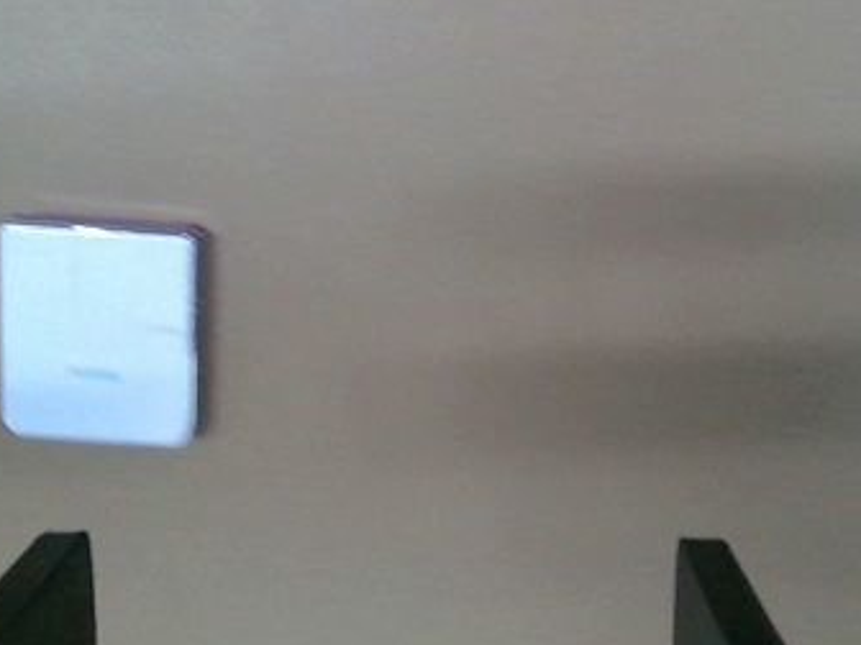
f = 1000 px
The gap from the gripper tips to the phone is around 25 cm.
